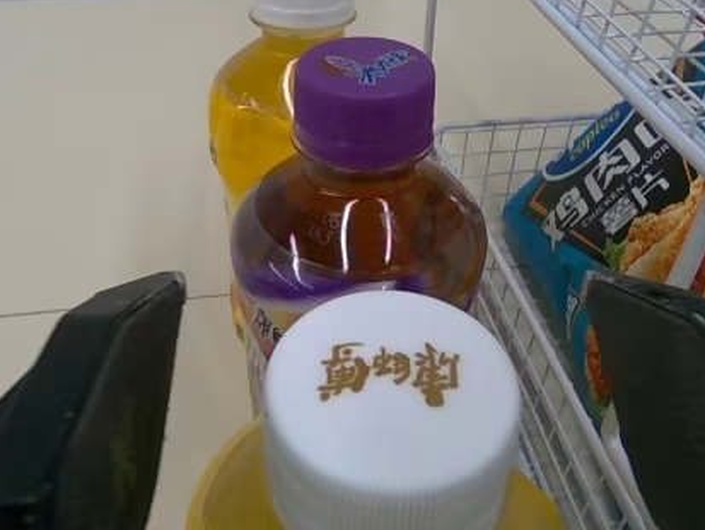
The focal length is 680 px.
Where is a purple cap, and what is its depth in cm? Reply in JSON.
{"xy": [364, 91], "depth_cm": 13.1}
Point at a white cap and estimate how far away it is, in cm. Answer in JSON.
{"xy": [390, 464], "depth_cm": 6.8}
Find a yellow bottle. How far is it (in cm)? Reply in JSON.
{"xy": [371, 510], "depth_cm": 6.8}
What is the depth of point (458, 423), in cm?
7.2
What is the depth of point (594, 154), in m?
0.252
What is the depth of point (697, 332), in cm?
7.6
